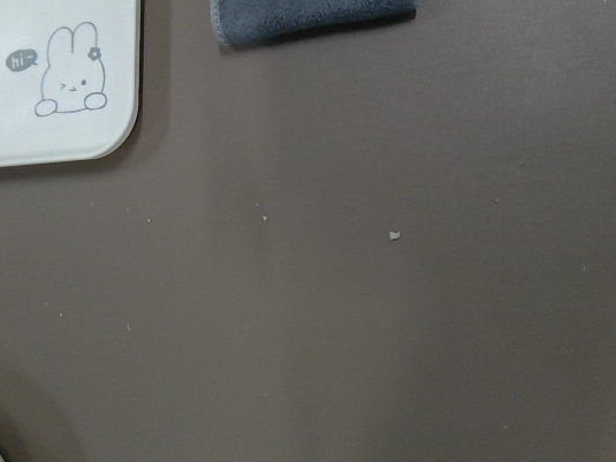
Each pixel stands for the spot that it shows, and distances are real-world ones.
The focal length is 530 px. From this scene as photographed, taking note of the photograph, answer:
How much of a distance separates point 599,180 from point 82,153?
0.309 meters

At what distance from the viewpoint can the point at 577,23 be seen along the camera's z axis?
0.879ft

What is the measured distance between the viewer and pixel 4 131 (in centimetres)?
38.6

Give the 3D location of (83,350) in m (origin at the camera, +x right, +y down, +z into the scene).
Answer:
(-0.146, 0.078, 0.353)

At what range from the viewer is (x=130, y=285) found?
0.344 meters

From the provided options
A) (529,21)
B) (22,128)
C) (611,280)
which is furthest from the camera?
(22,128)

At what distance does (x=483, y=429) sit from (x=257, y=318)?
5.34 inches

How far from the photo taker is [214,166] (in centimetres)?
33.1

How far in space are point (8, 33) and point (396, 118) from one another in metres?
0.298

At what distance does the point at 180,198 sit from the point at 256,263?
6.6 centimetres

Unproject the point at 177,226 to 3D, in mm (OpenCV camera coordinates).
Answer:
(-81, -3, 336)

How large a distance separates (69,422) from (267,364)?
14.5 centimetres

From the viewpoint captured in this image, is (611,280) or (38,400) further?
(38,400)

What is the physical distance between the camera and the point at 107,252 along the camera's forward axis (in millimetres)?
352

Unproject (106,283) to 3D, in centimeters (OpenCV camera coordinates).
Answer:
(-13.0, 3.4, 35.1)

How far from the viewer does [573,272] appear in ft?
0.857

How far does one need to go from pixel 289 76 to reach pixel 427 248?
0.431 ft

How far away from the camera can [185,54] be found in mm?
343

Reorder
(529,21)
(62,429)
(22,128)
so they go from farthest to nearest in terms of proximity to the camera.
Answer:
(22,128) → (62,429) → (529,21)

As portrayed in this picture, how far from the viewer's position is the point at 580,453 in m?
0.255

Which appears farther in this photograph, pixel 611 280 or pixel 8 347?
pixel 8 347

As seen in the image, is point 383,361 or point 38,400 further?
point 38,400

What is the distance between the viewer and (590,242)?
260 mm
